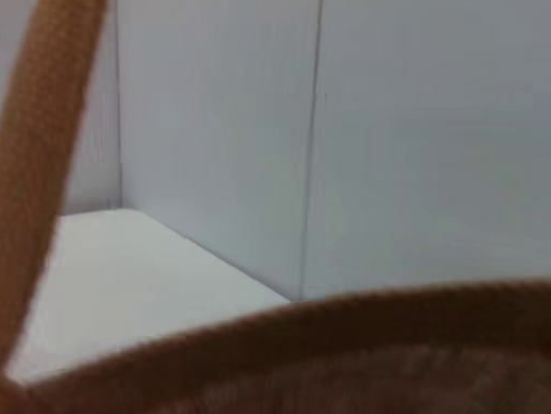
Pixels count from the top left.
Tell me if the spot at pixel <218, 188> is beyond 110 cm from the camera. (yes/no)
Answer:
No
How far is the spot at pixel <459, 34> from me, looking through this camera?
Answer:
Depth: 40.6 cm.
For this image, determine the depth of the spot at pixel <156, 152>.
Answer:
The spot at pixel <156, 152> sits about 81.7 cm away.
